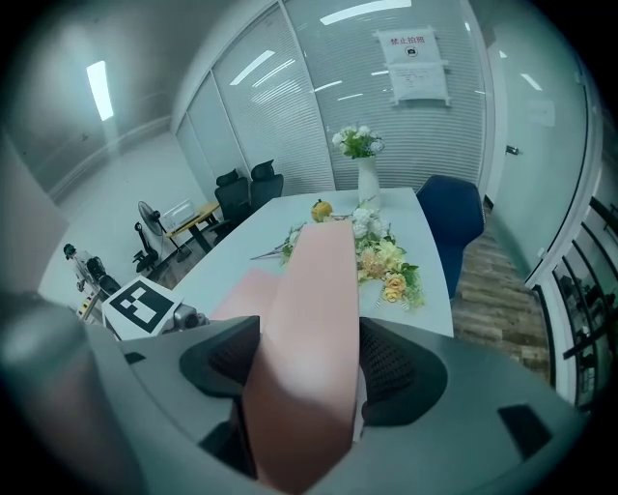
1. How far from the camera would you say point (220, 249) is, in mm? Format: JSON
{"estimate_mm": 718}
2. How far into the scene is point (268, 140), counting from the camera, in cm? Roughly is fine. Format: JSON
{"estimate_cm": 124}
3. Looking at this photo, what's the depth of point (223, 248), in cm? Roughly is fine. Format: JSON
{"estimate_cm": 72}
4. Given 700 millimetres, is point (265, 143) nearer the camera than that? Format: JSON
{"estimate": false}
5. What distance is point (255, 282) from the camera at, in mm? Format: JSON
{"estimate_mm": 442}
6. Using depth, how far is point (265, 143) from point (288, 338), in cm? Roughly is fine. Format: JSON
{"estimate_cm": 170}
